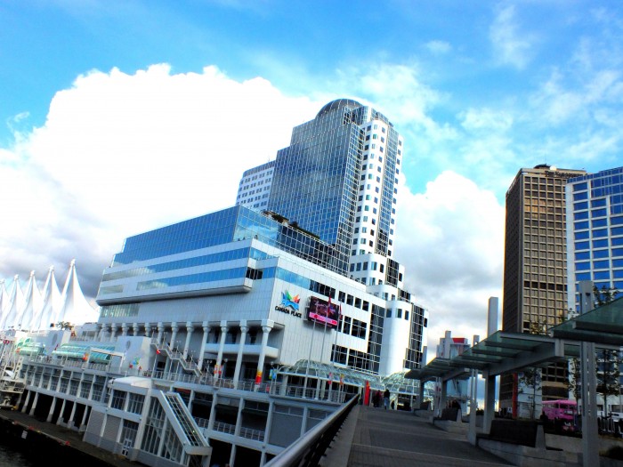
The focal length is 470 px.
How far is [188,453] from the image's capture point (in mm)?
41281

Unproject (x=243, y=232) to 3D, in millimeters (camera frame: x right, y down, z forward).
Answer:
(-9685, -127, 67562)

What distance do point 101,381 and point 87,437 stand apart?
8278mm

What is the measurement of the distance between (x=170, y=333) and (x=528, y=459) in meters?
69.3

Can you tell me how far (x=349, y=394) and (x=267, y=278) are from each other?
22.1 m

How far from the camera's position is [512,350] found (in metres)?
17.5

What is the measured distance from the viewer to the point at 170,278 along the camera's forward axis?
7394 centimetres

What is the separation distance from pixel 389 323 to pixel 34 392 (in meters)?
58.0

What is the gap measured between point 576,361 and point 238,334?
41767 mm

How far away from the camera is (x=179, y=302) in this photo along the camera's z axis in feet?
238

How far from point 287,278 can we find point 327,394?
2056 cm

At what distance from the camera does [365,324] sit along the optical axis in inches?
2913

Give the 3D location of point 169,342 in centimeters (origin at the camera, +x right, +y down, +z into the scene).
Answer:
(-2242, 1729, 7500)

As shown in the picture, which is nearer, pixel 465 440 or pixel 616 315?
pixel 616 315

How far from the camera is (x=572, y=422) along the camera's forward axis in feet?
127

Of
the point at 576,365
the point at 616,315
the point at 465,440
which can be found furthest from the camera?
the point at 576,365

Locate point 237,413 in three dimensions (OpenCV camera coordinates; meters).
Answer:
(-7.51, 18.16, 47.97)

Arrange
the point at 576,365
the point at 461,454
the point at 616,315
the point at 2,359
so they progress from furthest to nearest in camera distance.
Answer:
the point at 2,359, the point at 576,365, the point at 461,454, the point at 616,315

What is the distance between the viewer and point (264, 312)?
59.5 m

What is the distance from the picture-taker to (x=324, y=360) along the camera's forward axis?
214 feet

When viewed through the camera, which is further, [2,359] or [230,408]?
[2,359]

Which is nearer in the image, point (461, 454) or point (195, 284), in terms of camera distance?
point (461, 454)

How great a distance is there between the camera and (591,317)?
442 inches
